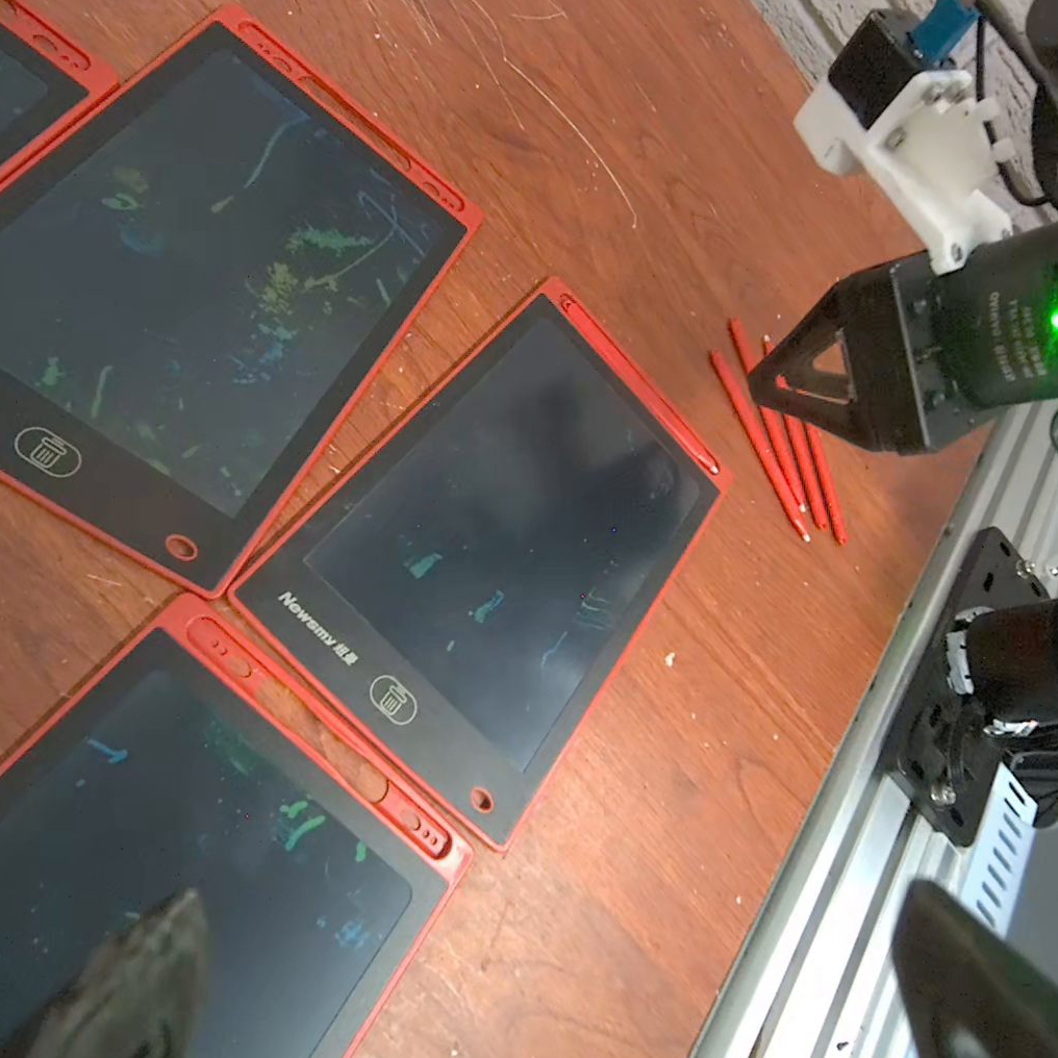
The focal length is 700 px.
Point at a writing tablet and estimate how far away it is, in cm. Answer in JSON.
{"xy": [139, 335], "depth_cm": 26.6}
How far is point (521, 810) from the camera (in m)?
0.283
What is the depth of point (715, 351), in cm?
40.4
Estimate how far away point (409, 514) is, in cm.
29.5
